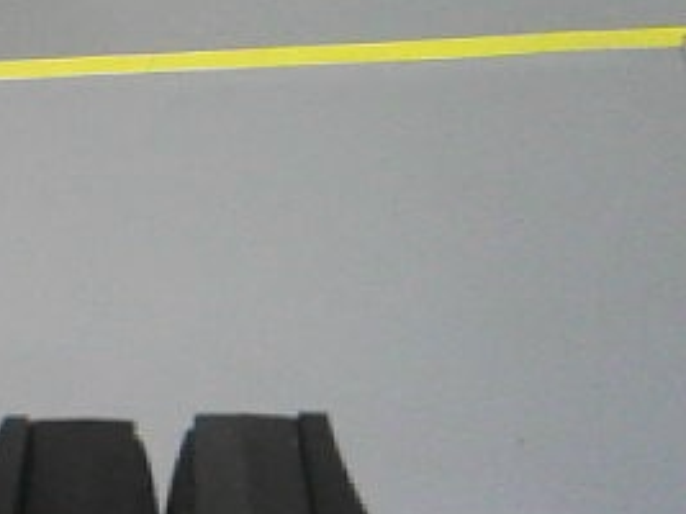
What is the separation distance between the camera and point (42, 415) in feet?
4.09

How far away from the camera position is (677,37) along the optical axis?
1.85 m

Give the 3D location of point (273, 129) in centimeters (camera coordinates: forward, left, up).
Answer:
(168.6, 9.1, 16.9)

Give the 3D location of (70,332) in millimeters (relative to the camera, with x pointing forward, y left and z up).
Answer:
(1385, 299, -85)

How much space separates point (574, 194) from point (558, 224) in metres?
0.06

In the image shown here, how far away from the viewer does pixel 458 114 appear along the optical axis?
1707 mm

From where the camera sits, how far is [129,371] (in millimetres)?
1339

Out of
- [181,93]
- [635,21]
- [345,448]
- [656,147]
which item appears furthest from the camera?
[635,21]

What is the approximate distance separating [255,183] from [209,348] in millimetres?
297

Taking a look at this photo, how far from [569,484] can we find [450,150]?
54.6 cm

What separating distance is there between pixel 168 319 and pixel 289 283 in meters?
0.14

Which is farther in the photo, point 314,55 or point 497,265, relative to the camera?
point 314,55

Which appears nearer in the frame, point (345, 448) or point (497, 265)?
point (345, 448)

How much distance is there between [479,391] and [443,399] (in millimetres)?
38

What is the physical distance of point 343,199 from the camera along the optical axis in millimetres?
1567

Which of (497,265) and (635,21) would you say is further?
(635,21)

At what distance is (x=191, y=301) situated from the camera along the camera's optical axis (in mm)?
1423

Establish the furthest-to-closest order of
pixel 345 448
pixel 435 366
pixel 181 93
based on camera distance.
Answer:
pixel 181 93 > pixel 435 366 > pixel 345 448

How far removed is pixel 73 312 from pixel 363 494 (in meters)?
0.43

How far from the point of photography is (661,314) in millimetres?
1409

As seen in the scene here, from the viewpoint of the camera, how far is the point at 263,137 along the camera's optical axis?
167.6 cm

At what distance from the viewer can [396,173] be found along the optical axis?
161.0cm

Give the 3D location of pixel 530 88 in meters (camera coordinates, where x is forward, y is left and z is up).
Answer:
(1.755, -0.250, 0.228)
